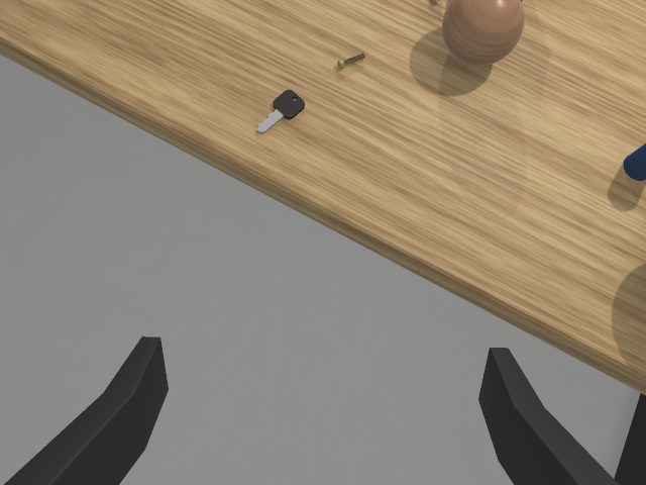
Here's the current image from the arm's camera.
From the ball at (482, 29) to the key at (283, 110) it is 146 mm.
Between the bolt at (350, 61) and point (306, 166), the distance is 90 mm.
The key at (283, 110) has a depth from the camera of 376 mm.
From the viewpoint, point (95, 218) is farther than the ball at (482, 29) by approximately 902 mm.
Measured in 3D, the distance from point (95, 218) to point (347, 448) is 785 mm.
